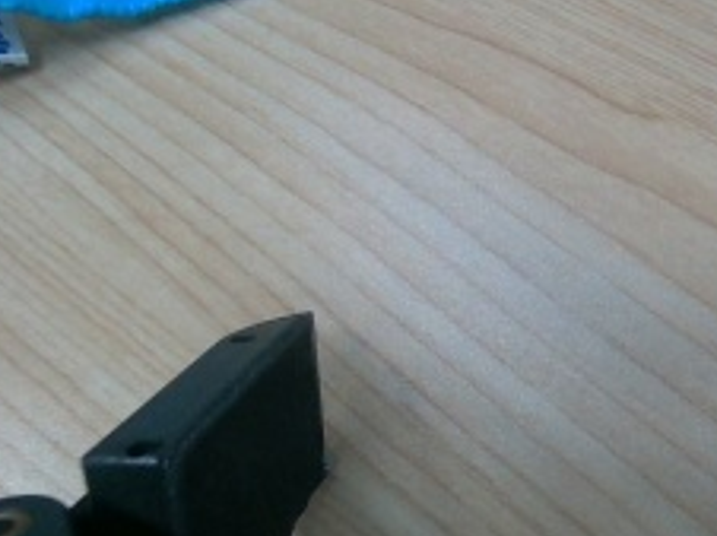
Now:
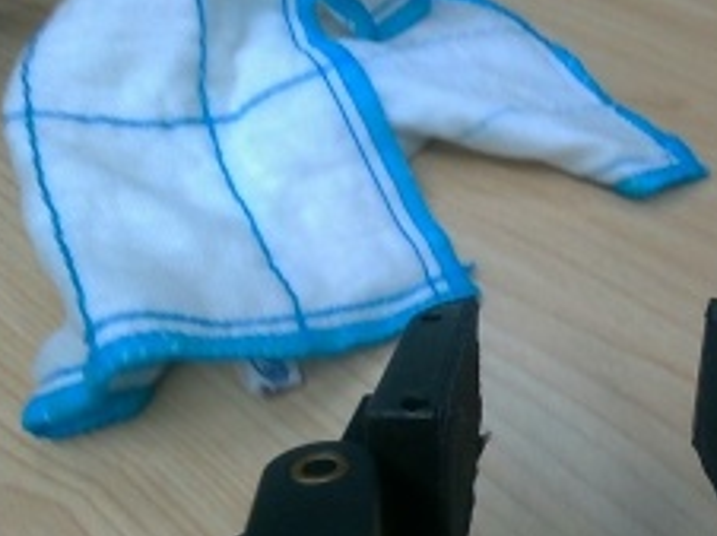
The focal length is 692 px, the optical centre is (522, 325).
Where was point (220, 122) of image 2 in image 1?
out of view
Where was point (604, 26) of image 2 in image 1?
out of view
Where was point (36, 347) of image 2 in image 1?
out of view
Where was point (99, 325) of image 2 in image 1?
out of view
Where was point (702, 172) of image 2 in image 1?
out of view
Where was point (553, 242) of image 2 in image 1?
out of view
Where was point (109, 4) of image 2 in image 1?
out of view
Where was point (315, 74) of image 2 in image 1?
out of view
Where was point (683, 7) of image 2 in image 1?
out of view
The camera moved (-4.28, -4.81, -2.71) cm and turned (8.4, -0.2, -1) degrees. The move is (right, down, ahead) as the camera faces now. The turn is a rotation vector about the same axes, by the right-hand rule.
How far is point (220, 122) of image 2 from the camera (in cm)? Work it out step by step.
Same point in image 1: out of view, so can't triangulate
Estimated depth ≈ 20.3 cm
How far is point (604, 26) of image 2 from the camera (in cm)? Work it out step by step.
Same point in image 1: out of view, so can't triangulate
Estimated depth ≈ 27.1 cm
